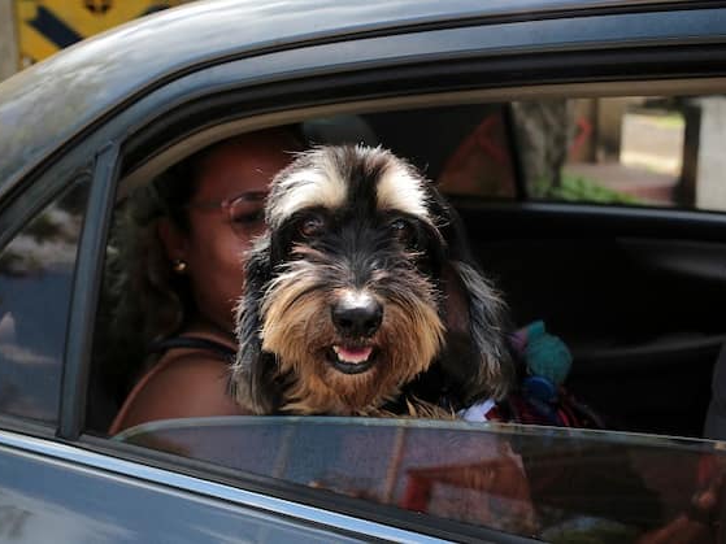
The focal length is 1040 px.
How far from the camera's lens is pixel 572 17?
1.67 m

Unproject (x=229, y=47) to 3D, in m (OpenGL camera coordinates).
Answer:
(-0.24, 0.40, -1.85)

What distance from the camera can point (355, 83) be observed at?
1.80m

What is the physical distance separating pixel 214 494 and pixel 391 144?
69.1 inches

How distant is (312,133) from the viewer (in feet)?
8.92

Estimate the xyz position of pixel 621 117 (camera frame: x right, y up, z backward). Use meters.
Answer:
(3.50, 2.09, -14.04)

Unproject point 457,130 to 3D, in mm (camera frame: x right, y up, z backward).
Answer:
(400, 597, -4375)

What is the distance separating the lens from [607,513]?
5.30ft

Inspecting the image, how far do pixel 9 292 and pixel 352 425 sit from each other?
0.66 m

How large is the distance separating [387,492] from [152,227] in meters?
1.20

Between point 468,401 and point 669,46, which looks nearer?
point 669,46

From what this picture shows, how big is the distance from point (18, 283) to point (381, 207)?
74 centimetres

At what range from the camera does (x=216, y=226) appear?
2.49 metres

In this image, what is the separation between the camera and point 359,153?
7.27 ft

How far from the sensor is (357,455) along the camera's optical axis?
1.73 meters

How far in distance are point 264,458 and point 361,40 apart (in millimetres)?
733

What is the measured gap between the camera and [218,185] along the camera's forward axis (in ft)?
8.02

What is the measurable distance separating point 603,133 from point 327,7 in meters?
12.4

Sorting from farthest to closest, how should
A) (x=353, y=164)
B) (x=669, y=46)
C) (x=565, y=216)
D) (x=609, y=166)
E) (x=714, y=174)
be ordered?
(x=609, y=166) > (x=714, y=174) > (x=565, y=216) > (x=353, y=164) > (x=669, y=46)

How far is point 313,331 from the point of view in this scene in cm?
204

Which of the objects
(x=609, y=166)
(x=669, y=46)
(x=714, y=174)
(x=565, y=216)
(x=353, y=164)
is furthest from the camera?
(x=609, y=166)

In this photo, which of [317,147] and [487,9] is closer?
[487,9]

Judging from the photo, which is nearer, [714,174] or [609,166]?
[714,174]
